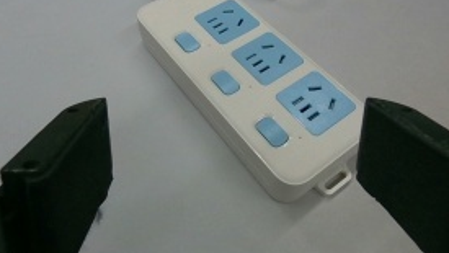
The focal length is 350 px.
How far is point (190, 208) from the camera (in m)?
0.198
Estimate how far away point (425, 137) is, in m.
0.075
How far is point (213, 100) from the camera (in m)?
0.207
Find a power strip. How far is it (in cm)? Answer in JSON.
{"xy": [253, 74], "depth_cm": 21.6}
